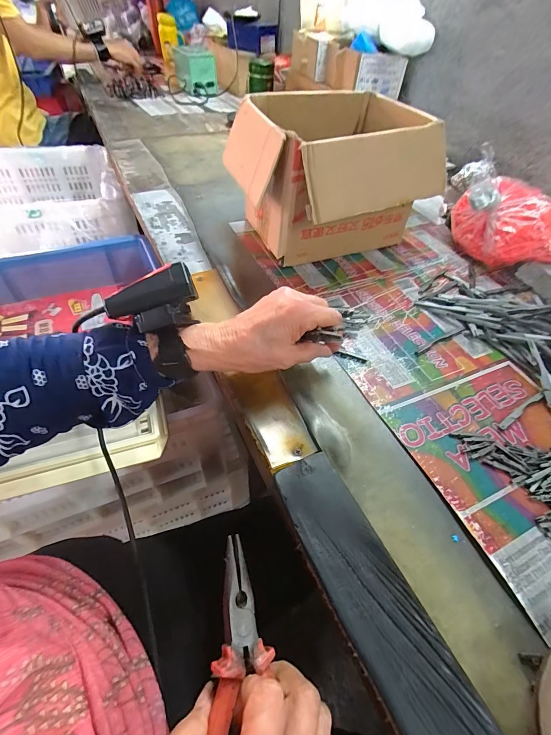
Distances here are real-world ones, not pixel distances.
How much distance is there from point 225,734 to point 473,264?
1.896 feet

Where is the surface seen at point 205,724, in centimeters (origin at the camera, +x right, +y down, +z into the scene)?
(-3.9, 20.3, 17.7)

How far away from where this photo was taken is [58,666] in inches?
7.87

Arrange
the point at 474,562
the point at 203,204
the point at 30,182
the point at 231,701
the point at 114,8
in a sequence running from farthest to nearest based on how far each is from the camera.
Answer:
1. the point at 114,8
2. the point at 30,182
3. the point at 203,204
4. the point at 474,562
5. the point at 231,701

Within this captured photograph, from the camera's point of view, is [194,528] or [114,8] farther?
[114,8]

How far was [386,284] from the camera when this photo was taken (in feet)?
1.476

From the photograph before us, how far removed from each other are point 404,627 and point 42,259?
2.031 ft

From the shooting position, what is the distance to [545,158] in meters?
0.551

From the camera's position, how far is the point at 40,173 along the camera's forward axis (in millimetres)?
943

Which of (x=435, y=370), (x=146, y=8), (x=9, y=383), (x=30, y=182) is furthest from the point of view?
(x=146, y=8)

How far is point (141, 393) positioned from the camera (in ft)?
0.937

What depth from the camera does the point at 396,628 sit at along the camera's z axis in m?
0.193

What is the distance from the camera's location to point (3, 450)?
26.8 centimetres

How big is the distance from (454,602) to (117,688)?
0.245m

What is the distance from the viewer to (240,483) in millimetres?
741

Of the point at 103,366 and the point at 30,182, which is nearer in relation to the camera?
the point at 103,366

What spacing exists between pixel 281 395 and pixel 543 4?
717mm

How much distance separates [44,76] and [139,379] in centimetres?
182.2

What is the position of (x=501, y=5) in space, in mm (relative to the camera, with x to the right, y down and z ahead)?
(368, -585, 553)

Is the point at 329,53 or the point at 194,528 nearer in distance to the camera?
the point at 194,528

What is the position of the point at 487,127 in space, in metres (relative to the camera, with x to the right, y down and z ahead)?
(0.392, -0.440, 0.618)

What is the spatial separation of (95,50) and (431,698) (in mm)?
1542

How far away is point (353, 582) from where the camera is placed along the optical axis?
0.209m
